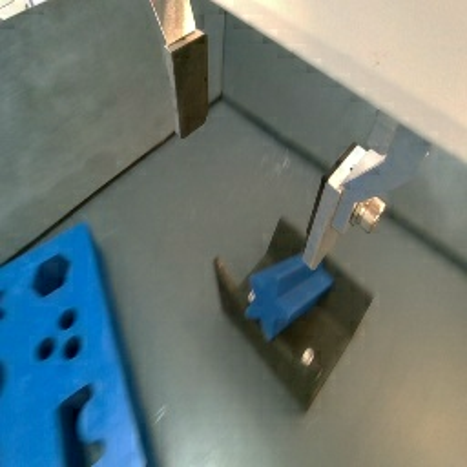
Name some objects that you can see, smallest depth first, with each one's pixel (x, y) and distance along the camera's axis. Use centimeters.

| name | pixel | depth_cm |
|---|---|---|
| blue star-shaped block | [285, 290] | 24.4 |
| blue board with holes | [66, 402] | 24.9 |
| black metal bracket | [303, 356] | 28.4 |

